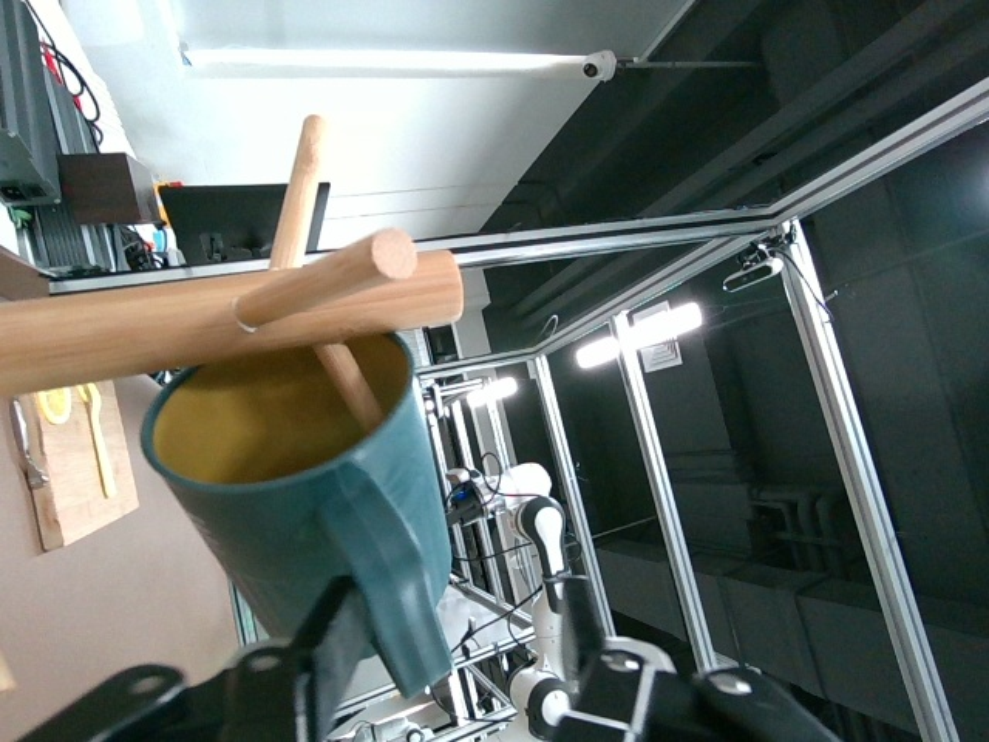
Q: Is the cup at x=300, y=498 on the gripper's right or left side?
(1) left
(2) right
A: 1
